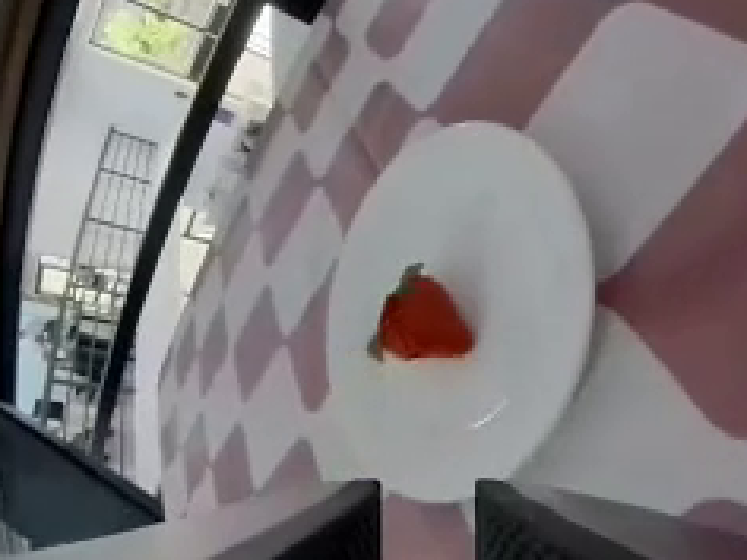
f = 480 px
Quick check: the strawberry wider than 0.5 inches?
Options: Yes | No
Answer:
Yes
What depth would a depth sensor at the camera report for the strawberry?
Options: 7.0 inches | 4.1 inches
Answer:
7.0 inches
